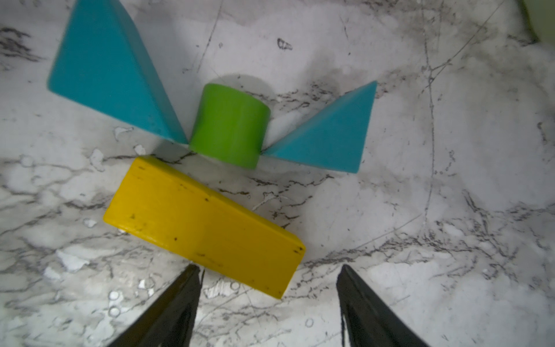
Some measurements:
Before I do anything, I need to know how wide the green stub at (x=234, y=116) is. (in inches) 1.3 inches, roughly.
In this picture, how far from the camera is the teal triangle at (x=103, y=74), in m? The depth is 0.065 meters.
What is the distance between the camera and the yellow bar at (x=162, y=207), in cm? Maybe 8.3 centimeters.
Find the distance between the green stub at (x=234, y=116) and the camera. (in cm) The camera is 8.6 centimeters from the green stub at (x=234, y=116).
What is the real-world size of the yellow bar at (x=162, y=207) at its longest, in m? 0.086 meters.
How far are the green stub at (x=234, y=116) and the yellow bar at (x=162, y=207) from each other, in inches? Roughly 1.9 inches.
